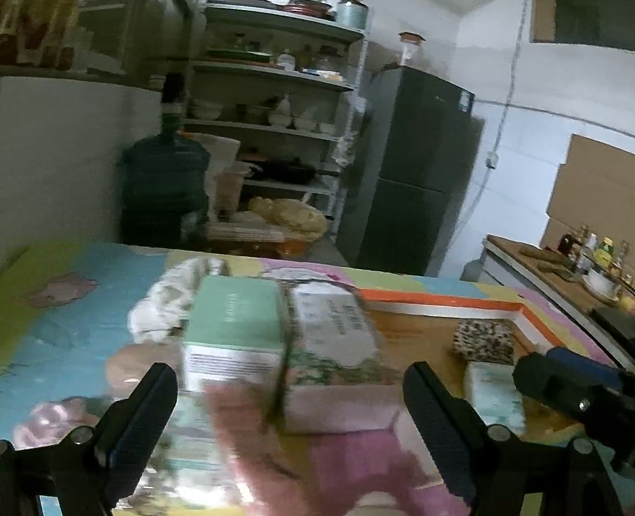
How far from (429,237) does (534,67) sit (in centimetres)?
140.8

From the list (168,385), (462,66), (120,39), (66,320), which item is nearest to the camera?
(168,385)

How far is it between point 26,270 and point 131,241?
0.648 m

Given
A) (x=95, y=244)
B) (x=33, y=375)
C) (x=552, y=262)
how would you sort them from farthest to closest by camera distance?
(x=552, y=262), (x=95, y=244), (x=33, y=375)

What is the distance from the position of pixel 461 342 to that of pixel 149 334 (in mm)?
306

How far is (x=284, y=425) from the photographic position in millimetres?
205

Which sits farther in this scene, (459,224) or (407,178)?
(459,224)

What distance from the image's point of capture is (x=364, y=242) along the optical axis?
6.794 ft

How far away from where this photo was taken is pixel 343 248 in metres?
2.326

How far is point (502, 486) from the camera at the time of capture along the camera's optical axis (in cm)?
5.1

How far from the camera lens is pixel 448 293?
0.492 meters

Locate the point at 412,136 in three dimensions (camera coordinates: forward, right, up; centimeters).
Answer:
(181.2, 57.4, 72.4)

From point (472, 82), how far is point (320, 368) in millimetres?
2520

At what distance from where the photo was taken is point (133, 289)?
325mm

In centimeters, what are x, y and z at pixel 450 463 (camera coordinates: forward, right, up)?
(7.0, 3.7, -5.4)

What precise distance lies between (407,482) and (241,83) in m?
2.158

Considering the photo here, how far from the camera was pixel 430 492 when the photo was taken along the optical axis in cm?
17.7

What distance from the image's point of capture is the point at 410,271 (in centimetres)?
231.0

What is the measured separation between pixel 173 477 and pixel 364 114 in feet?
7.595

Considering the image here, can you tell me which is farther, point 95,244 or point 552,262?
point 552,262

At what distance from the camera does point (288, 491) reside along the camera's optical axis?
0.480ft

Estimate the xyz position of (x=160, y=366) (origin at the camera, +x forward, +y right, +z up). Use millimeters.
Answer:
(99, -54, -37)

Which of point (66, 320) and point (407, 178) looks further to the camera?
point (407, 178)
